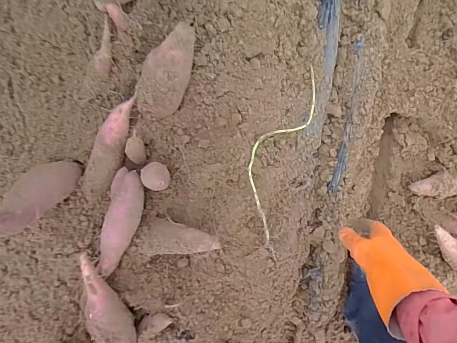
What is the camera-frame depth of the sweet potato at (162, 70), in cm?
56.6
